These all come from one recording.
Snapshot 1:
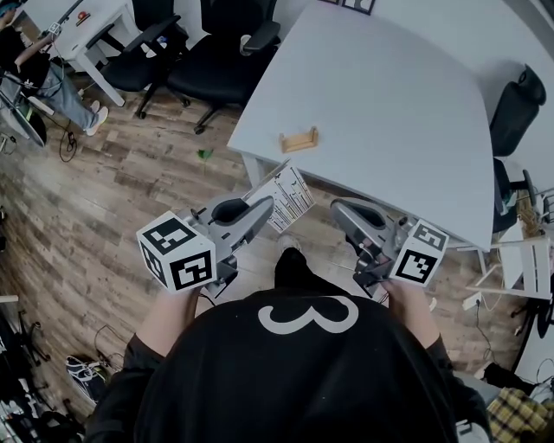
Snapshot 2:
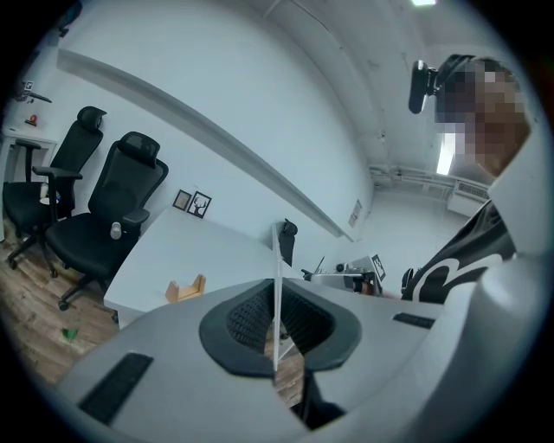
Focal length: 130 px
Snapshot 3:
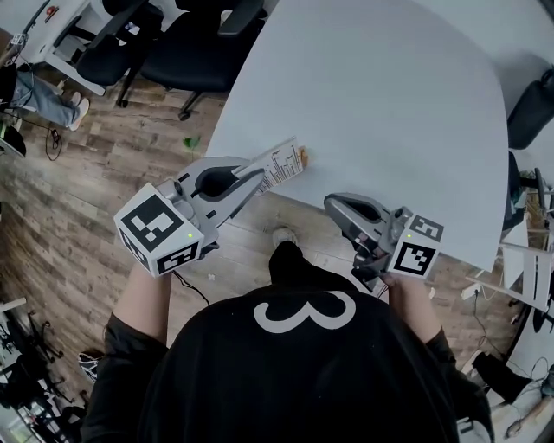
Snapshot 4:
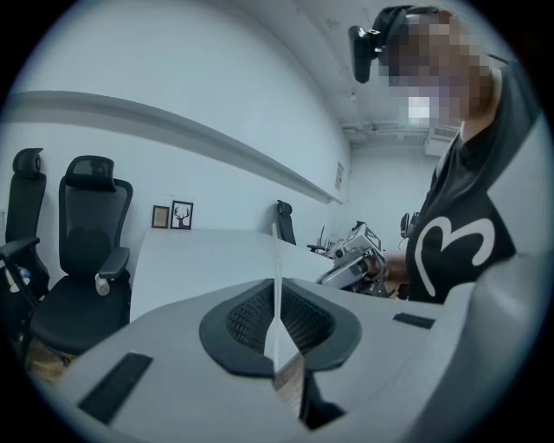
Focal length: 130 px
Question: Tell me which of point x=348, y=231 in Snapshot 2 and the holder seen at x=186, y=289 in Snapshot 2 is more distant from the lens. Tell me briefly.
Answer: Farther: point x=348, y=231 in Snapshot 2

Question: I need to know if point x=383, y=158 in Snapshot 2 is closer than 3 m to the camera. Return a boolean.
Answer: true

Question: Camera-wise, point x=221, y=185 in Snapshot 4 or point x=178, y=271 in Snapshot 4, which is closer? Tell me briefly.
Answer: Point x=178, y=271 in Snapshot 4, by the look of it.

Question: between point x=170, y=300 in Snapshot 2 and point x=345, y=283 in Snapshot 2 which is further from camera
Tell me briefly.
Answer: Point x=170, y=300 in Snapshot 2 lies farther out.

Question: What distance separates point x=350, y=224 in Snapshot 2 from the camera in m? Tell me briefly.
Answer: I'd estimate 2.28 m.

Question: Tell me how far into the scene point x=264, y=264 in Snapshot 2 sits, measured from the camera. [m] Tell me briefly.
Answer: Approximately 0.78 m.

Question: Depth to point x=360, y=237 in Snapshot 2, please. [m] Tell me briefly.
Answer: The depth is 2.66 m.

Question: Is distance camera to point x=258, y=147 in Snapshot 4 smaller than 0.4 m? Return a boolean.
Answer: false

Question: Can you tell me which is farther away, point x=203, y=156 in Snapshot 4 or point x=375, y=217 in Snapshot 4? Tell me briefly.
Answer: My answer is point x=375, y=217 in Snapshot 4.

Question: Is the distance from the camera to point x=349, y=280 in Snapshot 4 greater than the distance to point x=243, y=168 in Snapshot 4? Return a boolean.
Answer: false

